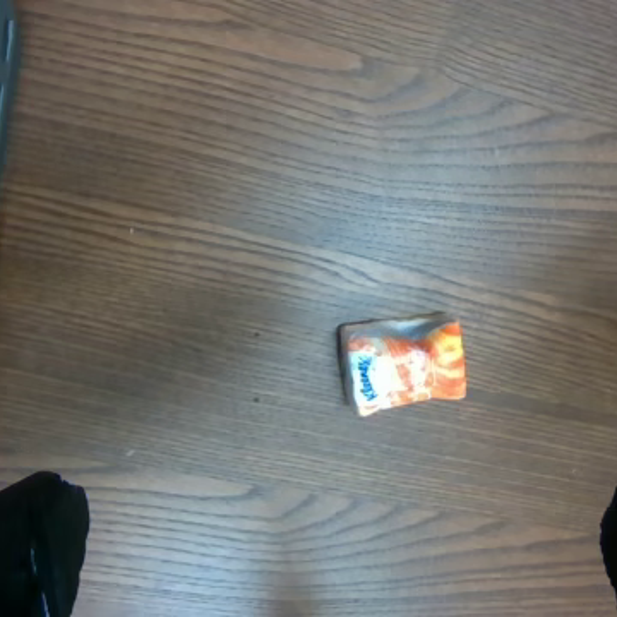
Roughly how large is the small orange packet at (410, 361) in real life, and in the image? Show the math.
True size ≈ 7.4 cm
Edge pixels: (343, 371), (462, 355)
Apparent size = √((462 − 343)² + (371 − 355)²) = 120 px
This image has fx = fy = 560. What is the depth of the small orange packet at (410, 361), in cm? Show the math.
Distance = focal length × true size / apparent size = 560 × 7.4 / 120 = 34.5 cm
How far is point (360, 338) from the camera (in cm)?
35.0
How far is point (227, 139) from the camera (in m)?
0.34
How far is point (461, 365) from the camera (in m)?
0.35
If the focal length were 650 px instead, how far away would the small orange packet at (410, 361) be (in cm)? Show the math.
Distance = focal length × true size / apparent size = 650 × 7.4 / 120 = 40.1 cm
